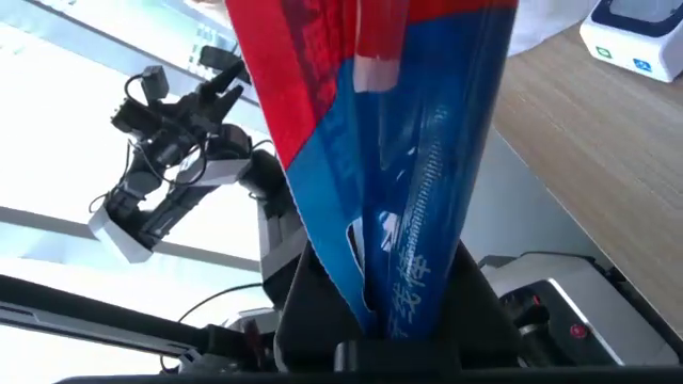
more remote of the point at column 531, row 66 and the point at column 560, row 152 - the point at column 531, row 66
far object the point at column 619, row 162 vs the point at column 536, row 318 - the point at column 536, row 318
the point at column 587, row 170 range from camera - 385 millimetres
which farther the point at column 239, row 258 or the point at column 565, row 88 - the point at column 239, row 258
